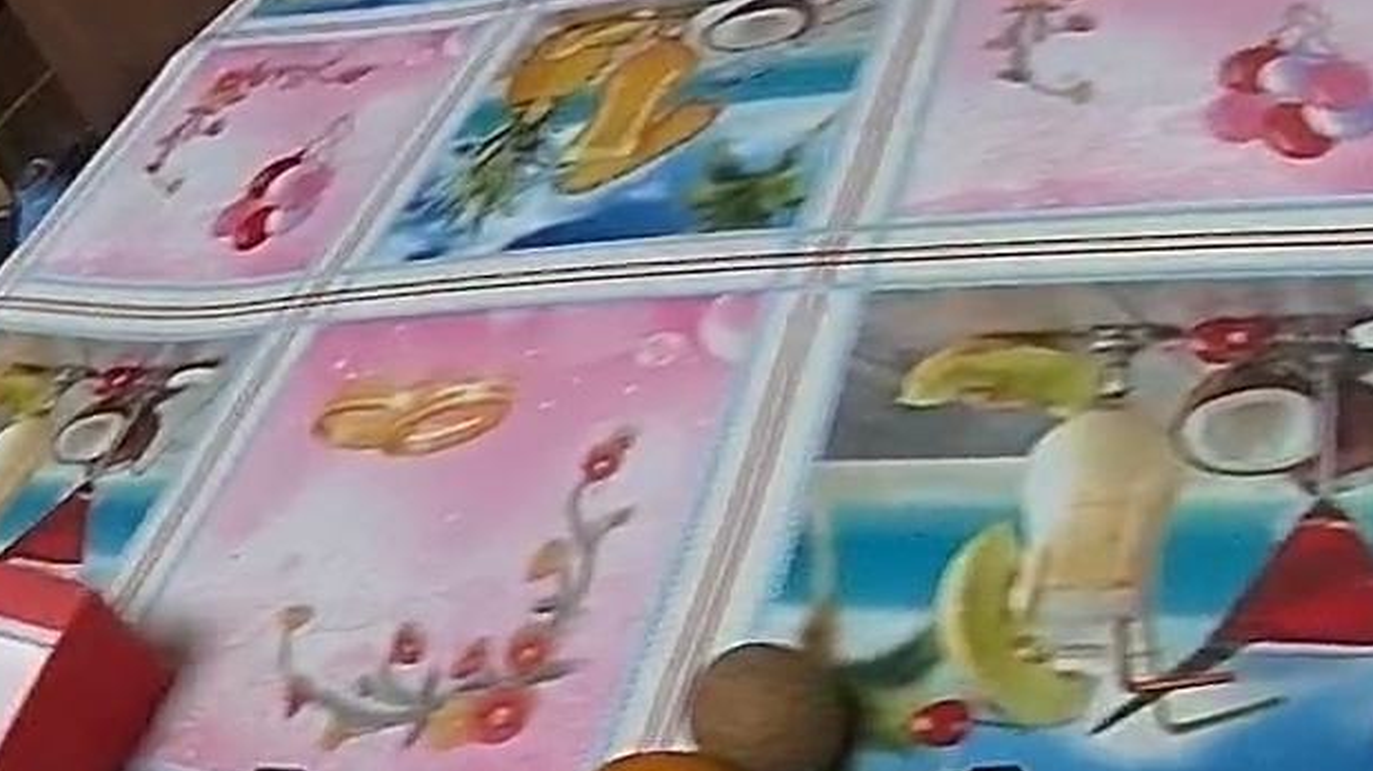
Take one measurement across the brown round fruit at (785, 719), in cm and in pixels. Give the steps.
True size ≈ 2.6 cm
Edges: (705, 666), (847, 761)
Apparent size = √((847 − 705)² + (761 − 666)²) = 171 px
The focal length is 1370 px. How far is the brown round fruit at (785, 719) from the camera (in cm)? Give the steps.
Depth = focal length × true size / apparent size = 1370 × 2.6 / 171 = 20.8 cm
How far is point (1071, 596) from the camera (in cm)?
21.0
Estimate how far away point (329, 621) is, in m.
0.273
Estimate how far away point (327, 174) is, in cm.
41.2
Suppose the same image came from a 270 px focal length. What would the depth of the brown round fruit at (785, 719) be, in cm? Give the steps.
Depth = focal length × true size / apparent size = 270 × 2.6 / 171 = 4.1 cm
